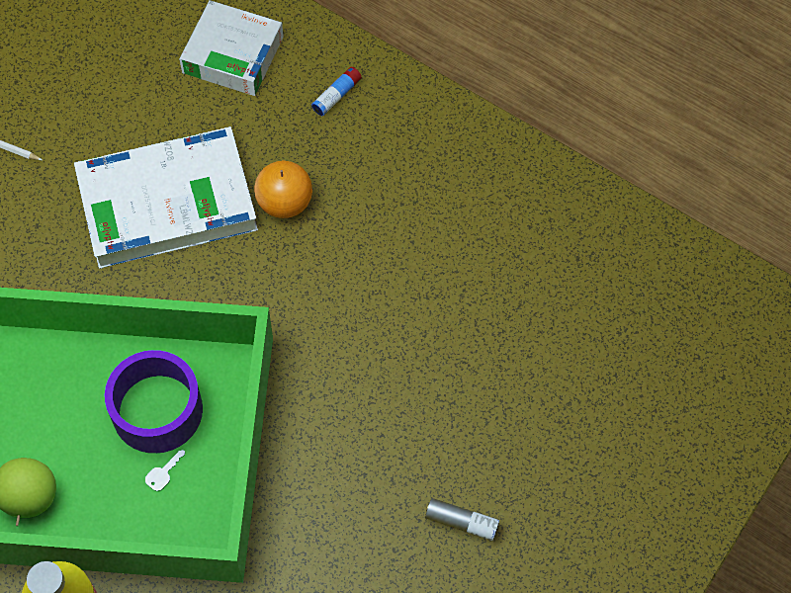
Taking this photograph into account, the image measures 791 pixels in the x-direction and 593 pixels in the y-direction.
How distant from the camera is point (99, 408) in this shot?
61.15 inches

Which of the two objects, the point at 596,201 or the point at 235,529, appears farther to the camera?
the point at 596,201

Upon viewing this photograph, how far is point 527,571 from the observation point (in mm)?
1488

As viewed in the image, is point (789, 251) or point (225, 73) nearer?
point (225, 73)

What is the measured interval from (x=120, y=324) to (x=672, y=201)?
1.280m

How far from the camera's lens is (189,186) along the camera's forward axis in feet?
5.379

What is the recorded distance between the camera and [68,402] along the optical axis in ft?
5.103

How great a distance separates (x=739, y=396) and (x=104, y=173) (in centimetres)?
70.9

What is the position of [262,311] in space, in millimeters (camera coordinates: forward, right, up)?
(1523, -132, -15)

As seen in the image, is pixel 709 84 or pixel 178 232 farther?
pixel 709 84

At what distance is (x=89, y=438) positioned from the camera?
5.050 feet

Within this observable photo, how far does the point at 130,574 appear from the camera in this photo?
4.861 feet

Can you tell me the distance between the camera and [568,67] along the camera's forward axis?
270.1 cm

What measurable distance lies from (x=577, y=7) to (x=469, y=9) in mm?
196

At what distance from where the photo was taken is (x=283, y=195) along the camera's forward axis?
160.9cm

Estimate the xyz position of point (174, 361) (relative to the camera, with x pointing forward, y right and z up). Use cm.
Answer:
(152.5, -22.0, -6.4)

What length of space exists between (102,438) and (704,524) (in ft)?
1.987
